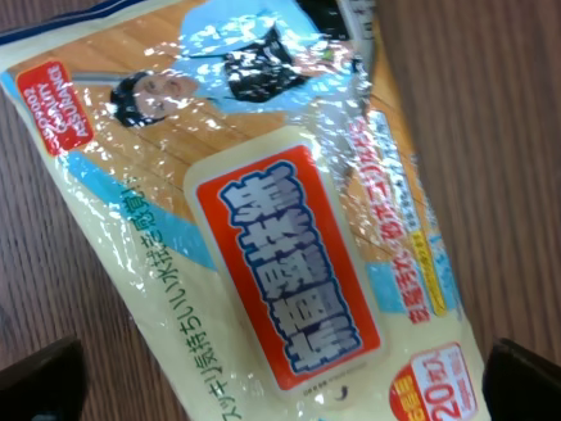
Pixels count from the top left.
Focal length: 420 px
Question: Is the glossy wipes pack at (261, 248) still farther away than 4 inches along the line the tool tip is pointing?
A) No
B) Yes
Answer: A

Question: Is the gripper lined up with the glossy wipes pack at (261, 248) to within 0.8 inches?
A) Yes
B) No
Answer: A

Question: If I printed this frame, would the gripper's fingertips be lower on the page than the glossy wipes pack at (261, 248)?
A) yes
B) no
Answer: A

